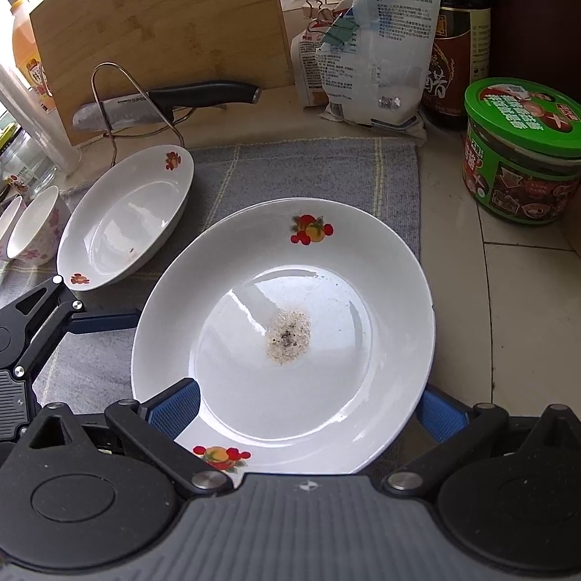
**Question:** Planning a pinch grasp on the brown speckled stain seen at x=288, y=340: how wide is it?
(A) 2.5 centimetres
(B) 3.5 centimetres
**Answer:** (A) 2.5 centimetres

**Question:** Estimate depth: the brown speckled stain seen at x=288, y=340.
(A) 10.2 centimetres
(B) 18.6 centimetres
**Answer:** (B) 18.6 centimetres

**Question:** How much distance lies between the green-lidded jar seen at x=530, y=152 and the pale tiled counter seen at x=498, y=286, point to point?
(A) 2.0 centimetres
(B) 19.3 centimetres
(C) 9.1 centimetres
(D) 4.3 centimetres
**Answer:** (C) 9.1 centimetres

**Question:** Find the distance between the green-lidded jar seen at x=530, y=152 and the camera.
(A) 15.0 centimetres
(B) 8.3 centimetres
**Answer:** (A) 15.0 centimetres

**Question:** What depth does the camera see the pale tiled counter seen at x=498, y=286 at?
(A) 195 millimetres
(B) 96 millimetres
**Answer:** (A) 195 millimetres

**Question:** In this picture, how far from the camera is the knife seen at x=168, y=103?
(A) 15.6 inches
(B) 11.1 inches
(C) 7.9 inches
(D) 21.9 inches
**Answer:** (B) 11.1 inches

